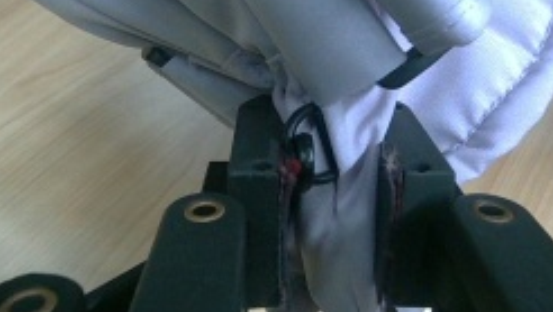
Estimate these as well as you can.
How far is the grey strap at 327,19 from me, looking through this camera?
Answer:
roughly 79 millimetres
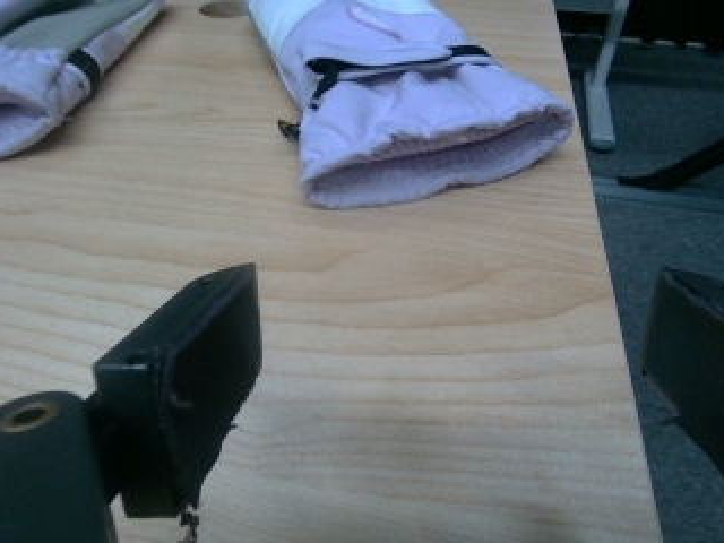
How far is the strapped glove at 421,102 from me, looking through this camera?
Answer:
roughly 198 millimetres
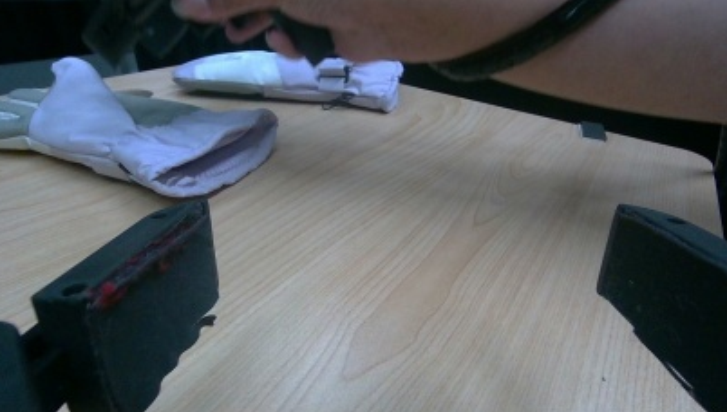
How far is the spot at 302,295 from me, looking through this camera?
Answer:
roughly 183 millimetres
